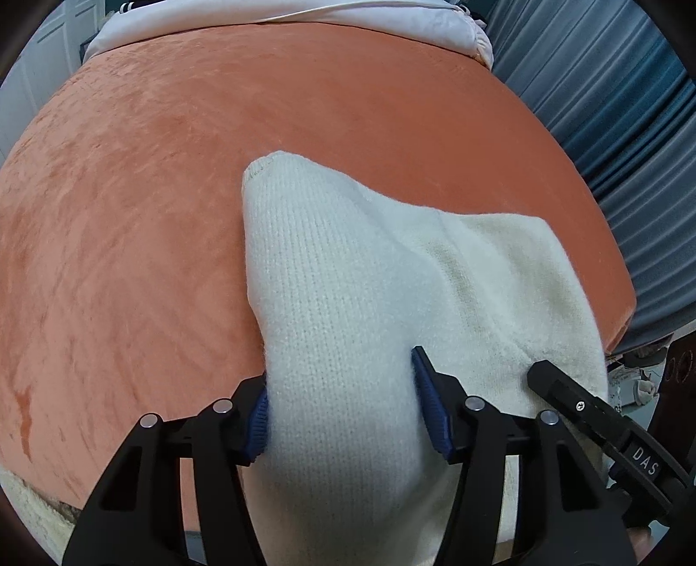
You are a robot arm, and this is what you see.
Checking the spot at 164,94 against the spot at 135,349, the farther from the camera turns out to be the spot at 164,94.
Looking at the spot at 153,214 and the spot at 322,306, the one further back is the spot at 153,214.
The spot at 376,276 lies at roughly 12.2 centimetres from the camera.
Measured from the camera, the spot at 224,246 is 20.8 centimetres away.
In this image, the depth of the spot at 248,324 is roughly 19.0 centimetres.
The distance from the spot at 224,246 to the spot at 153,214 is 8.6 centimetres.
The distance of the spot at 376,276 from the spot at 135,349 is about 18.7 centimetres.
